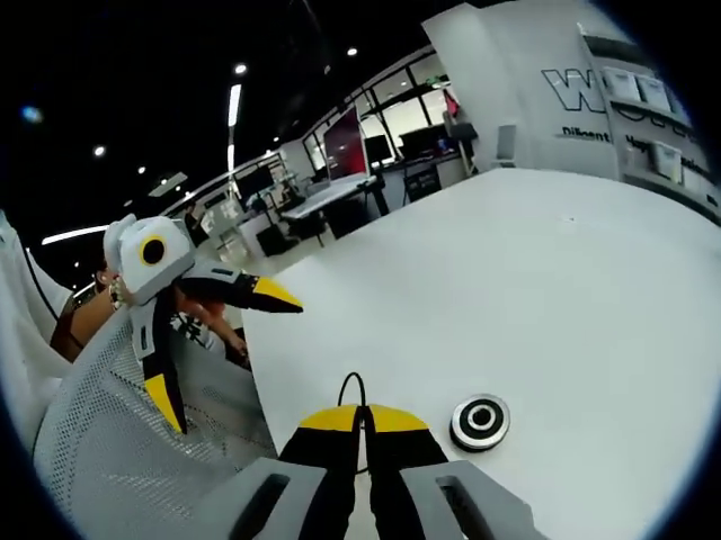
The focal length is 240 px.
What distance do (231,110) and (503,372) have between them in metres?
3.671

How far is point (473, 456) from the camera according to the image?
0.121 m

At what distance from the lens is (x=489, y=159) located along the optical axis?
1.773 meters

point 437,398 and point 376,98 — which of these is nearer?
point 437,398

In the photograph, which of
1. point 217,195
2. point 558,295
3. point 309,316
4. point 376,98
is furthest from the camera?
point 217,195

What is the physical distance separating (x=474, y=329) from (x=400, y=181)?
1.926 m

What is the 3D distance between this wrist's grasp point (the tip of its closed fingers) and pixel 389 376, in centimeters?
9.0

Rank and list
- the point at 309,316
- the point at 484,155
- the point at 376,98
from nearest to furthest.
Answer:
the point at 309,316 → the point at 484,155 → the point at 376,98

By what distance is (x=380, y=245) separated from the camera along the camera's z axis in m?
0.482

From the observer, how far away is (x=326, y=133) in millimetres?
754

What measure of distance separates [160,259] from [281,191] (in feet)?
12.773

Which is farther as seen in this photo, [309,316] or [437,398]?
[309,316]

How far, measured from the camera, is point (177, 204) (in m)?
3.816

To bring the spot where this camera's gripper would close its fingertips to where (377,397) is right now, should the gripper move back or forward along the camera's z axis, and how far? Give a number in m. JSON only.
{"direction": "forward", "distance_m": 0.069}

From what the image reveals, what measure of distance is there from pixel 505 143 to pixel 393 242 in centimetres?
192.8

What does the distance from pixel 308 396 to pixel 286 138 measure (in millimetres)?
5515

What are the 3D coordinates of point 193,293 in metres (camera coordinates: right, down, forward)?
(-0.167, 0.006, 0.191)

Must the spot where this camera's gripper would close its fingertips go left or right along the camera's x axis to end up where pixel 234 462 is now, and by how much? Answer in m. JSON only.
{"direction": "left", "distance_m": 0.123}

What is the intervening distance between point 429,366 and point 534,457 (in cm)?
12.8

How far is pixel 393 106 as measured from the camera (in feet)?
9.406

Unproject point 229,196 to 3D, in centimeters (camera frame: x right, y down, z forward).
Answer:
(-287.8, -194.4, 426.0)

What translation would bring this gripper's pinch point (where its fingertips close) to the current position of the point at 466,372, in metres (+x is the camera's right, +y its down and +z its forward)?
(0.086, 0.013, 0.059)

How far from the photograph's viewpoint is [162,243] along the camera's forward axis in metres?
0.153

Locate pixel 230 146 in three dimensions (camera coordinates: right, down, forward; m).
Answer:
(-2.448, -2.578, 3.319)

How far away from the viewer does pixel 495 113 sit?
56.47 inches

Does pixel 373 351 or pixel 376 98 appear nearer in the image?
pixel 373 351

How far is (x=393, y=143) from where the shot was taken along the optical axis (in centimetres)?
330.6
